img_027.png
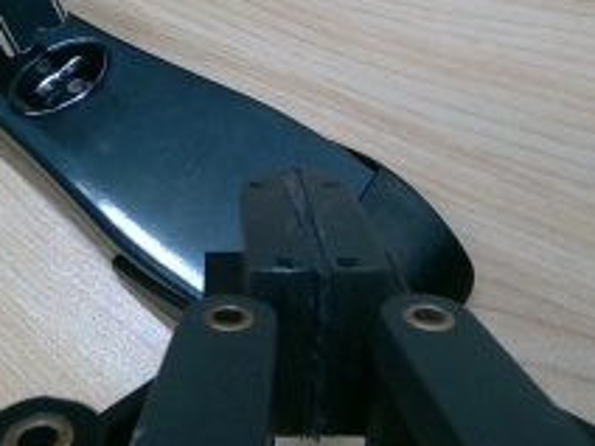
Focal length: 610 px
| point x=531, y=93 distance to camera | 15.2 cm |
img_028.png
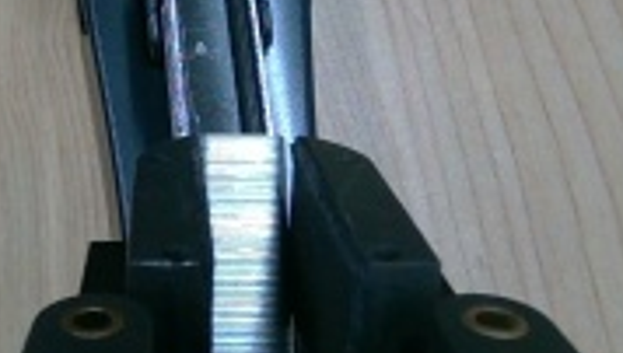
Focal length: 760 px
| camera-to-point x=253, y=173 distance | 10.1 cm |
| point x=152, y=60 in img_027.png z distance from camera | 15.2 cm |
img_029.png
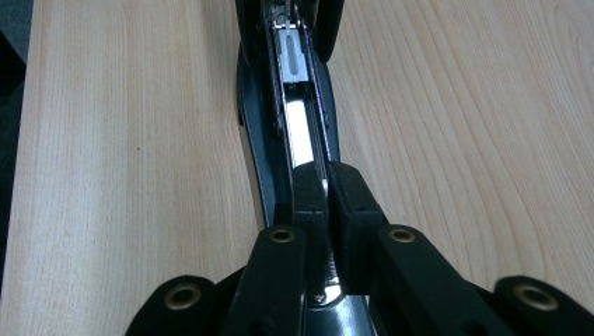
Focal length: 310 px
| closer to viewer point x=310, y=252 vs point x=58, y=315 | point x=310, y=252 |
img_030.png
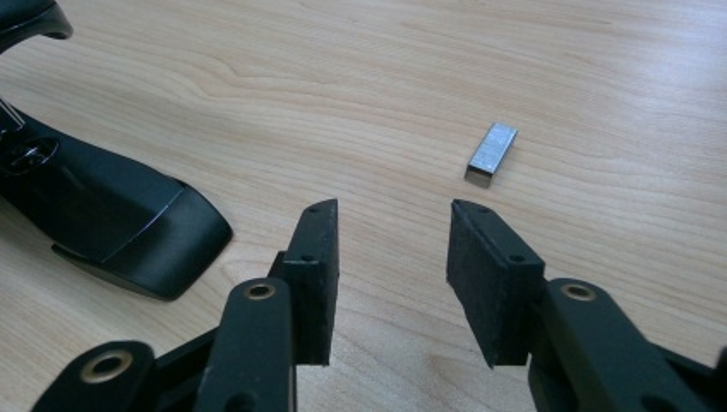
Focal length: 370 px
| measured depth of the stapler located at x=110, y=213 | 15.3 cm |
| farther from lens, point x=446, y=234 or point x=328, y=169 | point x=328, y=169 |
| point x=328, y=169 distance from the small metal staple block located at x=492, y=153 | 7.9 cm |
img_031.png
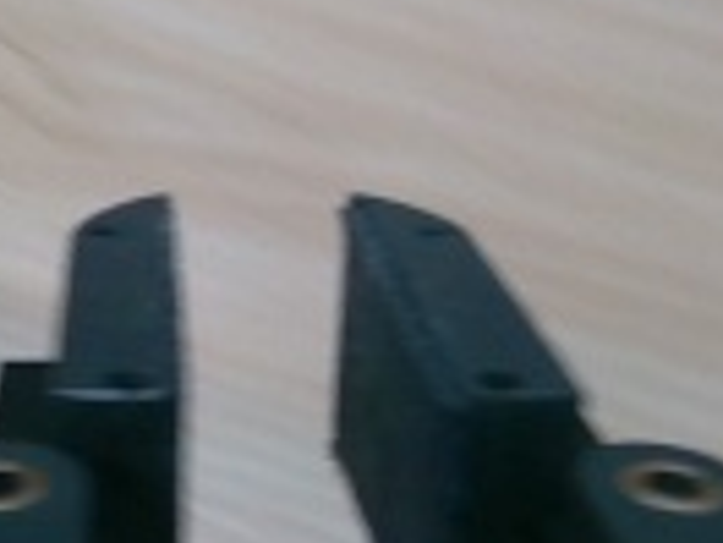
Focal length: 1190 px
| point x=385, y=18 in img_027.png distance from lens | 17.3 cm |
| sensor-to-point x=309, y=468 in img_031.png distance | 19.7 cm |
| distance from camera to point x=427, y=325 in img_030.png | 13.4 cm |
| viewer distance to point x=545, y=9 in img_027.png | 16.8 cm |
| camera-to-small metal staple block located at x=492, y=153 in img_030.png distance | 17.5 cm |
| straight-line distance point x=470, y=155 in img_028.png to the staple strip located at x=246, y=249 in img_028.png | 9.2 cm |
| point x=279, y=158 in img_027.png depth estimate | 13.0 cm |
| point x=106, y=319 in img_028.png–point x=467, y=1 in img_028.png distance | 14.3 cm |
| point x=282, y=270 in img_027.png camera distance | 7.2 cm |
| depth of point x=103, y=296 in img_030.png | 14.6 cm |
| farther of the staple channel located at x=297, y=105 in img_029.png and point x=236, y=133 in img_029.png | point x=236, y=133 in img_029.png |
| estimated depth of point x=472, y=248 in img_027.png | 13.1 cm |
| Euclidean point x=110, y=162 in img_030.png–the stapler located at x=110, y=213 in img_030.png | 3.4 cm |
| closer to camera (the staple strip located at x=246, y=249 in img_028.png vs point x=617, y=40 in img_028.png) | the staple strip located at x=246, y=249 in img_028.png |
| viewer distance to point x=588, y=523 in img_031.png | 7.2 cm |
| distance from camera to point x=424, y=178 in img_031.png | 23.9 cm |
